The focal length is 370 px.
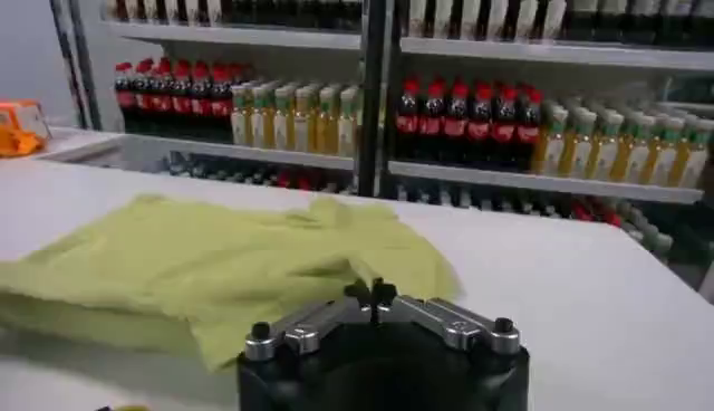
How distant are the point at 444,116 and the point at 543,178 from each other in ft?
1.13

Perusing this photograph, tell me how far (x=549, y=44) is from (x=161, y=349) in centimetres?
113.0

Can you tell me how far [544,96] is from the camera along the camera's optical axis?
1302mm

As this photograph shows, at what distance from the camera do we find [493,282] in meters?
0.46

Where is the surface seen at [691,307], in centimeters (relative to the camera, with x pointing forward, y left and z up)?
(43.4, -39.1, -11.2)

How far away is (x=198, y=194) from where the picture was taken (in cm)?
65.7

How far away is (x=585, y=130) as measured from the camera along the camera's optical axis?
1.05 m

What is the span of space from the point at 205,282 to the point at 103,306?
3.74 inches

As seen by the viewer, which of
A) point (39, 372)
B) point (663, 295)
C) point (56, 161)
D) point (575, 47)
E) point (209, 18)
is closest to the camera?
point (39, 372)

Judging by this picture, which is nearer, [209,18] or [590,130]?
[590,130]

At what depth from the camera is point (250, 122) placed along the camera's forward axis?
3.997 ft

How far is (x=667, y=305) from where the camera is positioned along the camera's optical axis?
0.44 m

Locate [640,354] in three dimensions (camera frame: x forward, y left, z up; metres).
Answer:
(0.357, -0.273, -0.138)

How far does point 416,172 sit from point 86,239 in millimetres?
863

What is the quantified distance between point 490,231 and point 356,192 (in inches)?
23.08

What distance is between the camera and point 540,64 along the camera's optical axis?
127.6 cm

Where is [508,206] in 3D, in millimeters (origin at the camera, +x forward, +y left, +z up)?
(1270, -505, 23)

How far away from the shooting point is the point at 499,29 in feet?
3.37

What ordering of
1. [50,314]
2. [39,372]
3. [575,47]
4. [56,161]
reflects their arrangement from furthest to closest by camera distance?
1. [575,47]
2. [56,161]
3. [50,314]
4. [39,372]

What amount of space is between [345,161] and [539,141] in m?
0.59

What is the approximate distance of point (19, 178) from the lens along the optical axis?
2.239 feet

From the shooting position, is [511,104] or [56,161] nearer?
[56,161]

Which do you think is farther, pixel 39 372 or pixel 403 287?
pixel 403 287
